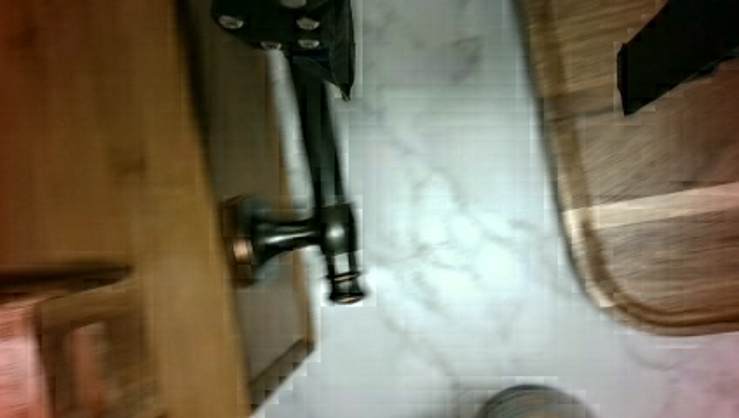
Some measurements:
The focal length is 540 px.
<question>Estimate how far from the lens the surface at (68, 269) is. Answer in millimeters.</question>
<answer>272 millimeters.</answer>
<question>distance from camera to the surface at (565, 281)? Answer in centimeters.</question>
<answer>35.5 centimeters.</answer>
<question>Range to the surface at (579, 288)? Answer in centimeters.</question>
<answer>35.4 centimeters.</answer>
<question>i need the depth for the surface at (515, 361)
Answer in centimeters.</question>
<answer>36.5 centimeters.</answer>
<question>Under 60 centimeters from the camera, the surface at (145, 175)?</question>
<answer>Yes.</answer>
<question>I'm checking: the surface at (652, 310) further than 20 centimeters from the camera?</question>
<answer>Yes.</answer>
